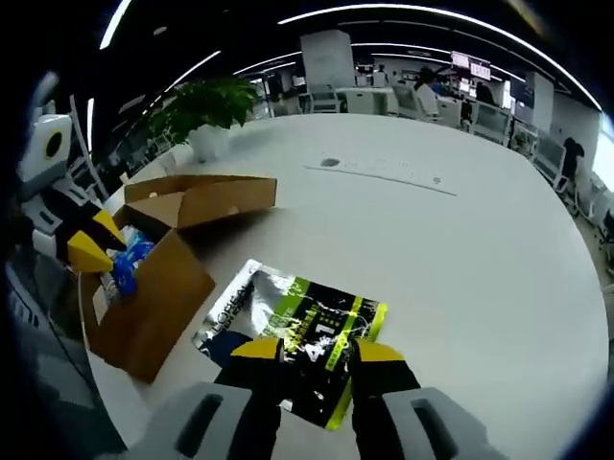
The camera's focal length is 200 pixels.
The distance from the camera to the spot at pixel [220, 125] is 48 cm.
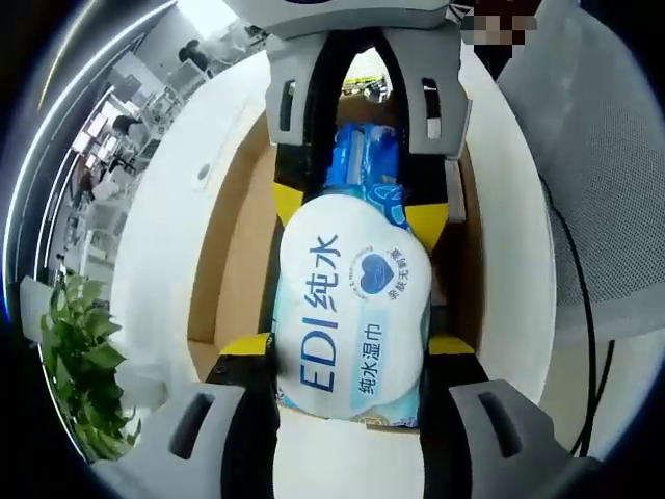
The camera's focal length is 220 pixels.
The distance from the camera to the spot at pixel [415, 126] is 8 cm.
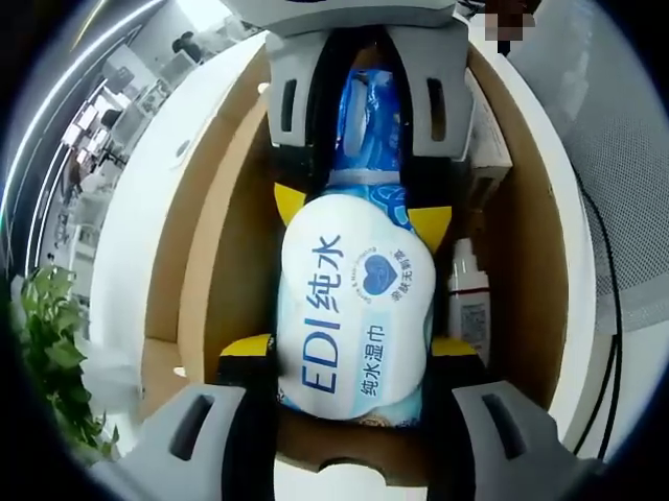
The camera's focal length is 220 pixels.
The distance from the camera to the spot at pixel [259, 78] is 19 cm.
